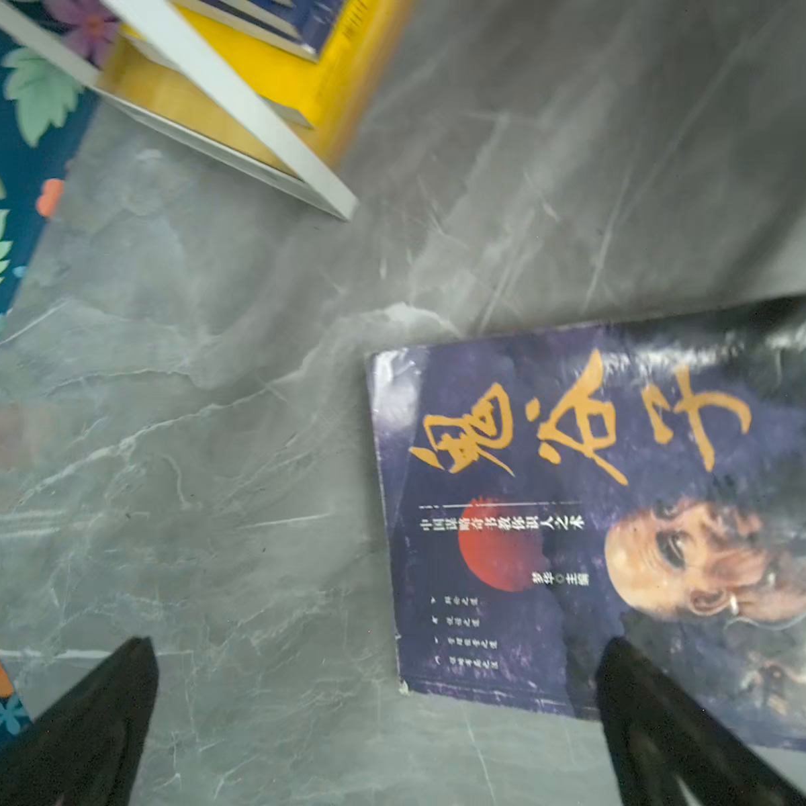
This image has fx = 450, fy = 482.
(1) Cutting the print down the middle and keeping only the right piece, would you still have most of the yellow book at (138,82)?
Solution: No
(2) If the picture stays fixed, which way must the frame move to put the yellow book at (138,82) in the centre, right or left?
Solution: Left
